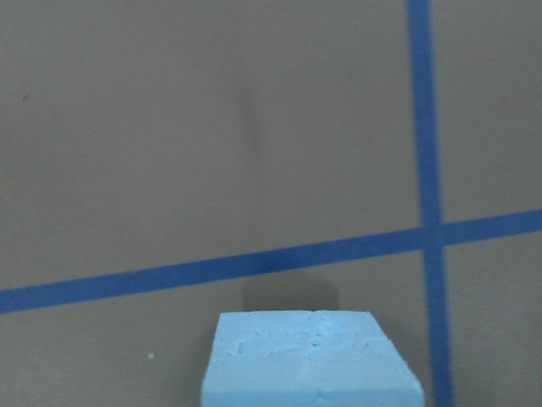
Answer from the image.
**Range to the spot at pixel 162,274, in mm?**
171mm

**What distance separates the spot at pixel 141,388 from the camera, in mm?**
176mm

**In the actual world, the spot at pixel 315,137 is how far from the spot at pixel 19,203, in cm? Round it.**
13cm

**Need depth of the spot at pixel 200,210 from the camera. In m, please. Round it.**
0.17m

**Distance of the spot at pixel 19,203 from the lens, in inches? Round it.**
6in

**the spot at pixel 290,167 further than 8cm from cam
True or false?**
true

